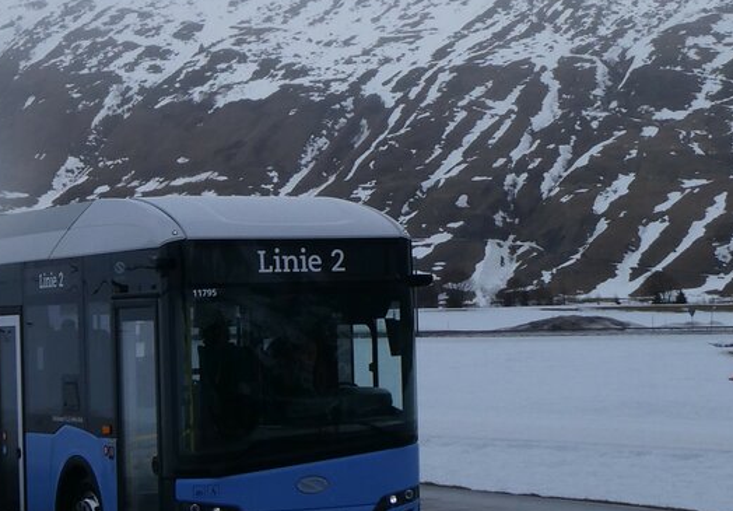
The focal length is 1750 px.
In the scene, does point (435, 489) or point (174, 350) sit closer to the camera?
point (174, 350)

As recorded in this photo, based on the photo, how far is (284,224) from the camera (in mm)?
14915

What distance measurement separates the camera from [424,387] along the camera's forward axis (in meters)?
54.1

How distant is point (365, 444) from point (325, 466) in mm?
437

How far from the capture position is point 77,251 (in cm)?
1579

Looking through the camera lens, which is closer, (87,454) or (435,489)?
(87,454)

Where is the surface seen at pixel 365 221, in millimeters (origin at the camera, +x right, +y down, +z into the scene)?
(-8, -294, 15379)

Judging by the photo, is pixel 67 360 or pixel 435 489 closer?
pixel 67 360

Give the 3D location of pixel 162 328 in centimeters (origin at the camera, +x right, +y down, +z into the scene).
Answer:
(-166, 59, 1423)

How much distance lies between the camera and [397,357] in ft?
49.8

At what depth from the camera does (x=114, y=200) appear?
53.7 ft

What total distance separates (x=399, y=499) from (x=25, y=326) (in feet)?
13.5

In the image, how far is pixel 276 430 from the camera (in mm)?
14344

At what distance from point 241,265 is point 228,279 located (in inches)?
7.0

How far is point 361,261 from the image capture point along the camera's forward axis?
1510 cm

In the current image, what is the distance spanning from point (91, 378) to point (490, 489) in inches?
388

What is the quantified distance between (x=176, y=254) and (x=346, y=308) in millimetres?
1568

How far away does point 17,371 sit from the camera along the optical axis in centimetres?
1669

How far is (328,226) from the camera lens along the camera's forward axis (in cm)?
1508

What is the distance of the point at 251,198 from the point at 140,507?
2917mm

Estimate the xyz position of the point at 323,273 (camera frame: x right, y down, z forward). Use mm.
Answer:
(-363, 154, 14824)
